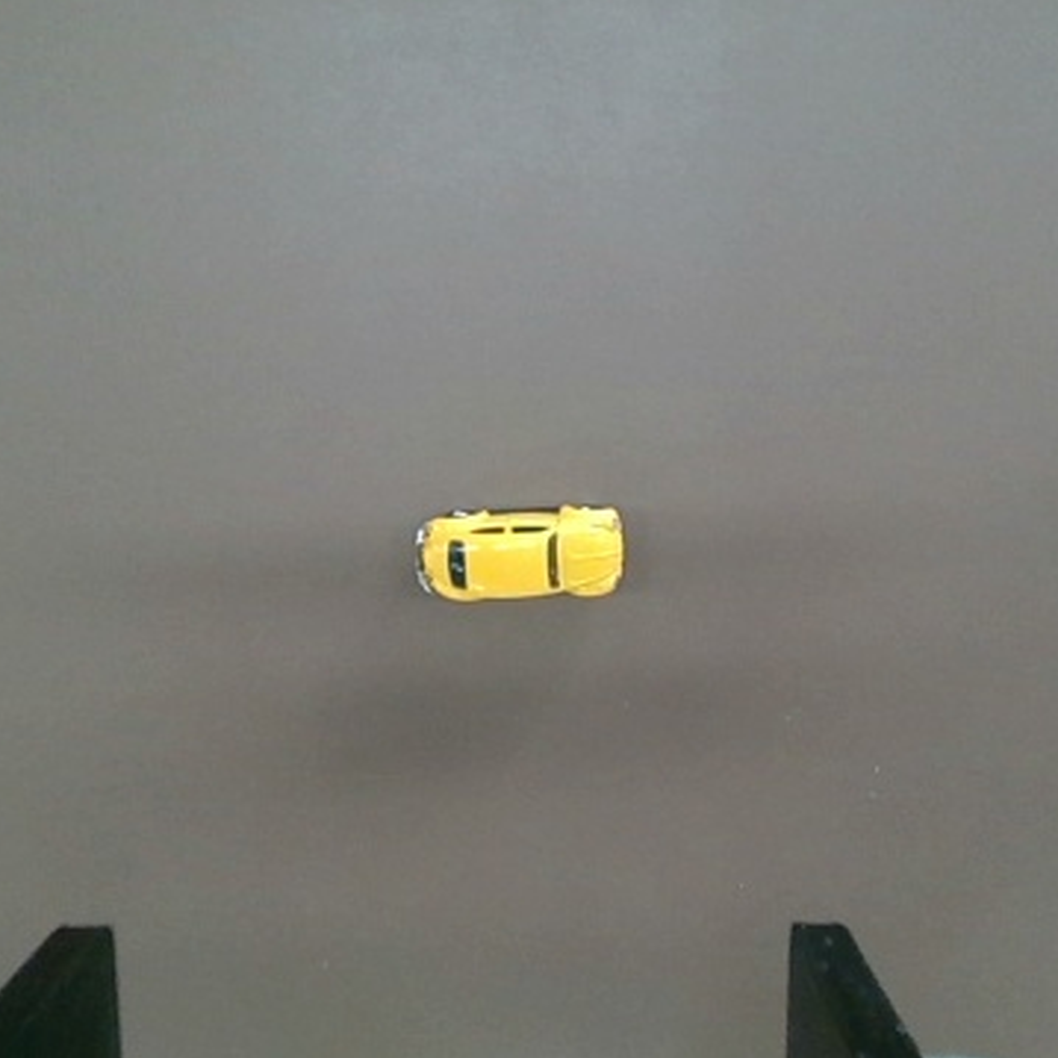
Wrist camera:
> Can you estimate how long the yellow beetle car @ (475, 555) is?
About 10.8 cm.
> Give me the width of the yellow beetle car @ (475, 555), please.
About 4.4 cm.
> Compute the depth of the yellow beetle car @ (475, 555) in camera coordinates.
About 59.1 cm.
